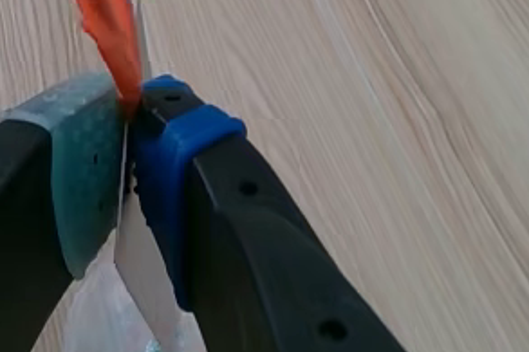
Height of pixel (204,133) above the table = 10.8 inches
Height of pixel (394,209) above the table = 0.0 inches
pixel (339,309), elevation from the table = 11.6 inches
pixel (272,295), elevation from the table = 11.5 inches
